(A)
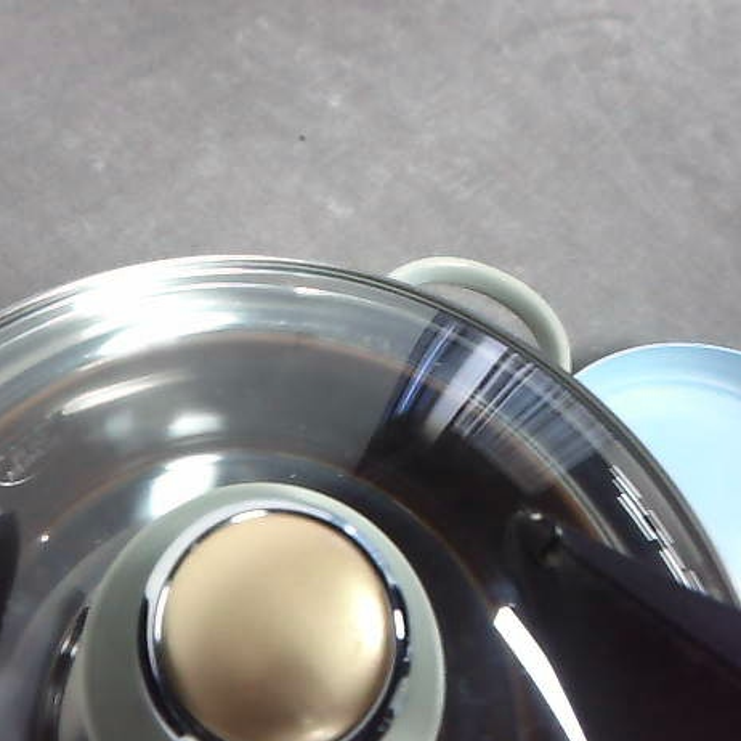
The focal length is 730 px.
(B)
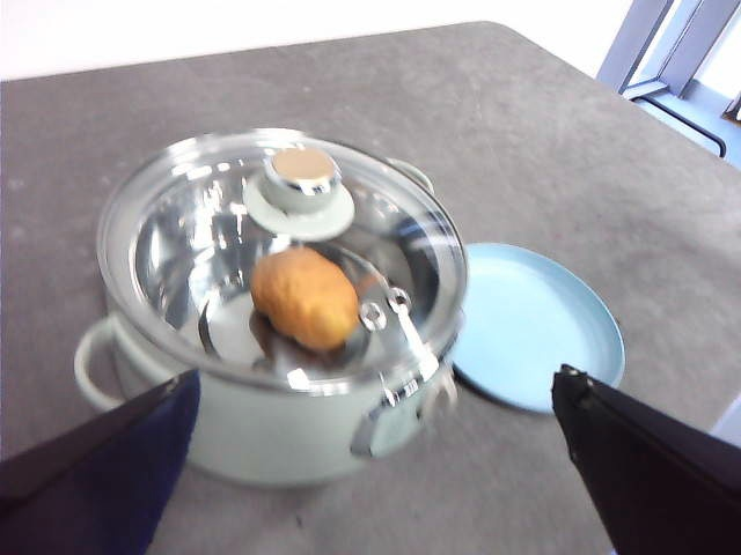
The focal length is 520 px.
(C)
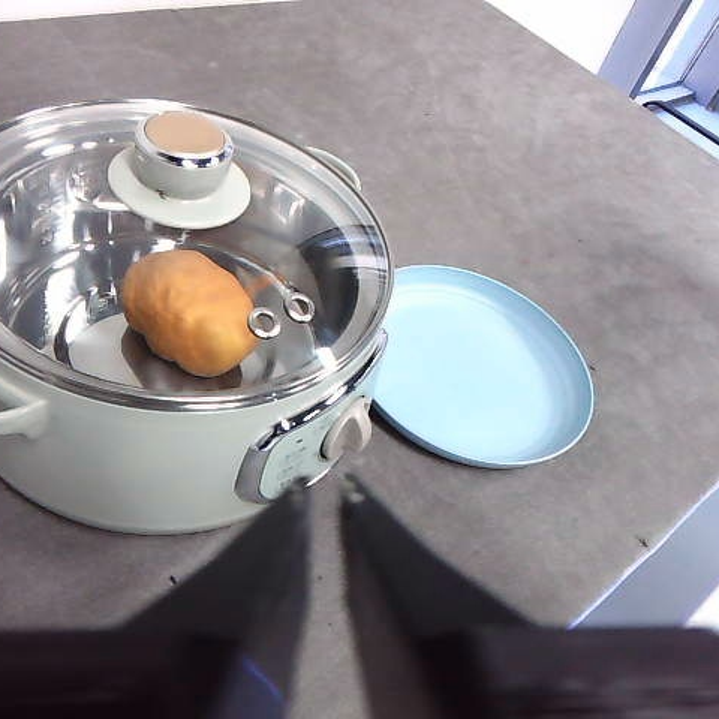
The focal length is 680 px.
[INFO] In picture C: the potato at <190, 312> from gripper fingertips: 0.263 m
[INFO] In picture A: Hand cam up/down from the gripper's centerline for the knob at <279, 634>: down
